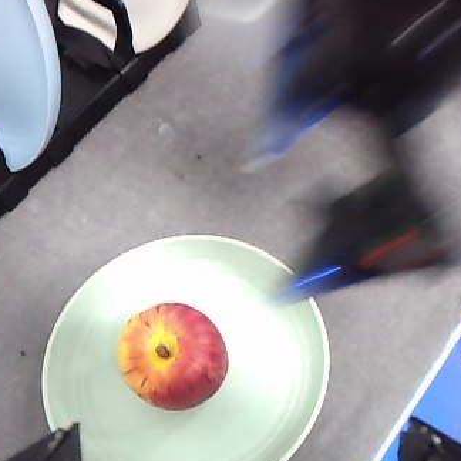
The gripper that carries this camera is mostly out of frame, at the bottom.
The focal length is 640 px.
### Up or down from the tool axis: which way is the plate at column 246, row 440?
down

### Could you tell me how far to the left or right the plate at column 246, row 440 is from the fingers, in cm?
right by 0.3 cm

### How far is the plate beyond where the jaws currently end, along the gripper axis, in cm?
around 26.4 cm

